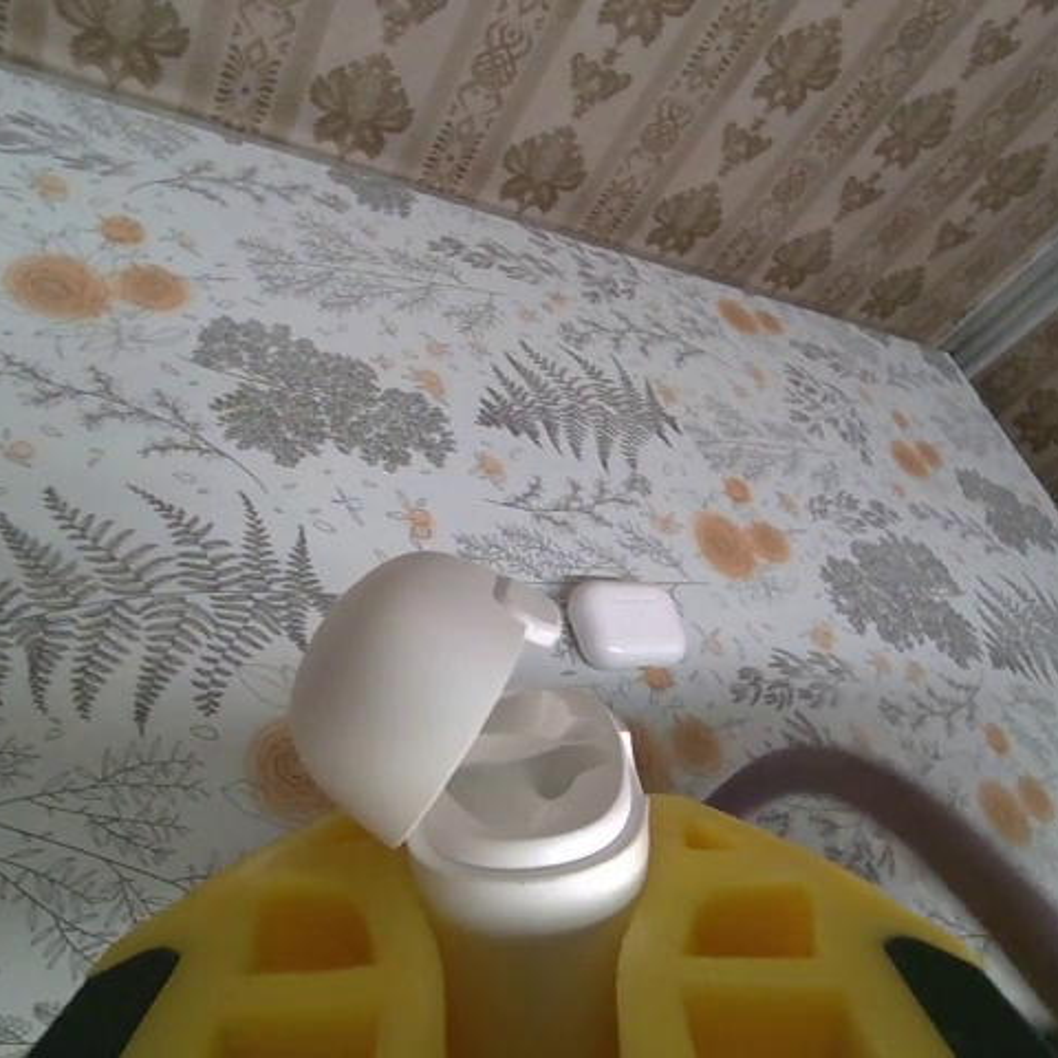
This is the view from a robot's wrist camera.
Input: Please work out how wide the domed lid located at 395,688 is. (in inches) Reply in plain English.
Output: The real-world width of the domed lid located at 395,688 is close to 0.6 inches.
Input: What distance is the domed lid located at 395,688 from the camera at in inches? Reply in plain English.
Output: The camera is separated from the domed lid located at 395,688 by 2.7 inches.
Input: How far would I have to move to get from the charging case located at 541,827 to the domed lid located at 395,688 in a straight line in inches? Reply in plain English.
Output: The straight-line distance between the charging case located at 541,827 and the domed lid located at 395,688 is 0.6 inches.
Input: Roughly how long would you say the domed lid located at 395,688 is in inches? Reply in plain English.
Output: The object referred to as the domed lid located at 395,688 is roughly 0.9 inches long.
